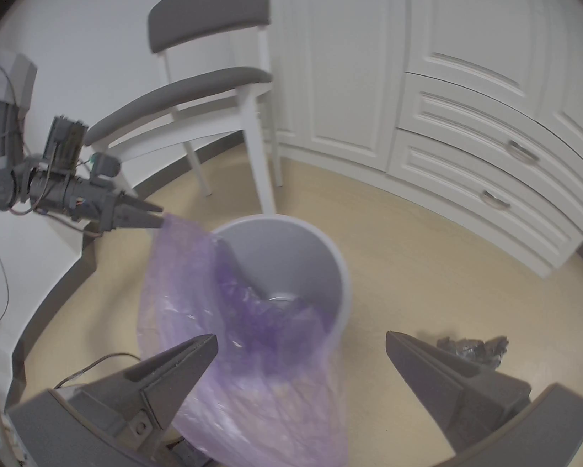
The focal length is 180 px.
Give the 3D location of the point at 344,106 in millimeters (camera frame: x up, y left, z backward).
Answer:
(467, -190, -590)

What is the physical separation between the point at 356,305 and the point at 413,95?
0.622 m

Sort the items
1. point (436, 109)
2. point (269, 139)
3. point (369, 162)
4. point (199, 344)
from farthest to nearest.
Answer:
1. point (269, 139)
2. point (369, 162)
3. point (436, 109)
4. point (199, 344)

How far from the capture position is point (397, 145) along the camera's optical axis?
21.76 inches

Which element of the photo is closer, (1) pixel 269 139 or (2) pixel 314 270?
(2) pixel 314 270

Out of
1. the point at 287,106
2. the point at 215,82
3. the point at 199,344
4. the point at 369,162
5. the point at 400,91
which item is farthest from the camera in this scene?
the point at 287,106

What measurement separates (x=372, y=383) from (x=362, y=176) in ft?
2.403

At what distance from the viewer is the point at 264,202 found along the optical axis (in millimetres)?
385

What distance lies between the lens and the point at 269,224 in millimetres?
286

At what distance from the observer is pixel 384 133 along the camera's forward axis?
560mm

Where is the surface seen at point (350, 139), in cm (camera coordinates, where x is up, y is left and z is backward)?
(37.1, -22.8, -66.4)

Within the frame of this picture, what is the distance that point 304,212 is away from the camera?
0.652 meters

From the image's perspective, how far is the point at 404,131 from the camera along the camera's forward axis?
0.506m

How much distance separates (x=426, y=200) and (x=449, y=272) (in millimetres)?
302

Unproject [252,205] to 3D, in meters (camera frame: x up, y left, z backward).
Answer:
(0.108, 0.152, -0.706)

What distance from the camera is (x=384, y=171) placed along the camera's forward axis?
0.653m

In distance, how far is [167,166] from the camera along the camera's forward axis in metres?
0.918

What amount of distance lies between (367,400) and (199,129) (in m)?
0.582

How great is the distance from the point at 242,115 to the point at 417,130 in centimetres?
53.9

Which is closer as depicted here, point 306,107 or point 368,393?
point 368,393

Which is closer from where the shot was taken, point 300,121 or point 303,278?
point 303,278

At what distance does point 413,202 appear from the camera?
650 millimetres

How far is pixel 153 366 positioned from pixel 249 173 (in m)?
0.925
